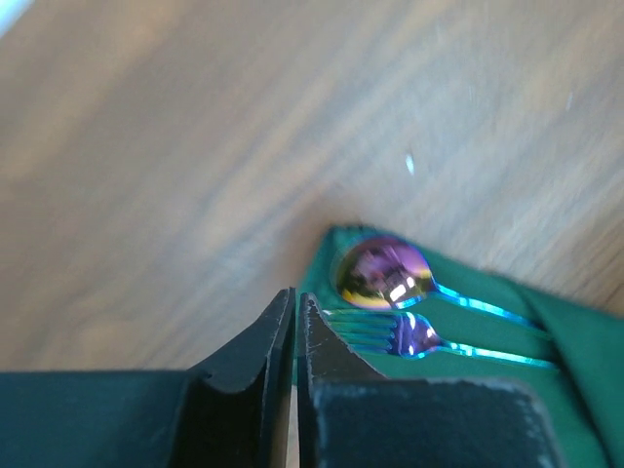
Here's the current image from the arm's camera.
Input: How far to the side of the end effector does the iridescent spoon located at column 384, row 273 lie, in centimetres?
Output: Right: 3.8 cm.
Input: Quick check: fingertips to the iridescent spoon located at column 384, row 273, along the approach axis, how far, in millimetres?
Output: Around 19 mm.
